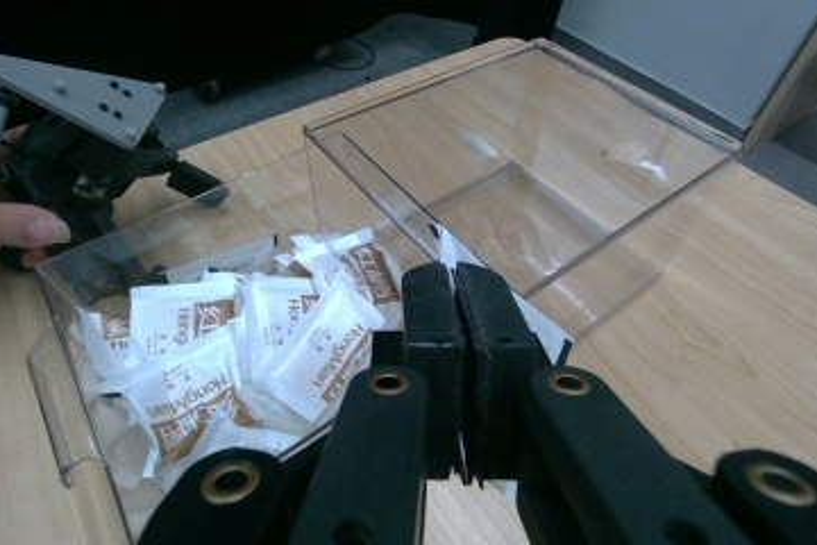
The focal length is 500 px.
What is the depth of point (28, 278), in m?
0.34
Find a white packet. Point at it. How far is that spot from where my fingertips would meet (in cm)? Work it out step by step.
Where the fingertips would meet: at (444, 301), depth ≈ 11.2 cm
White packet: at (307, 378), depth ≈ 23.2 cm
Ahead = object depth - fingertip depth = 23.2 - 11.2 = 12.0 cm
Right of the fingertips ≈ -5.5 cm
Down from the fingertips ≈ 4.3 cm
Straight-line distance = √(ahead² + right² + down²) = √(12.0² + (-5.5)² + 4.3²) = 13.9 cm
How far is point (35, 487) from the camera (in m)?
0.26
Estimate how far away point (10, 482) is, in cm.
25.8
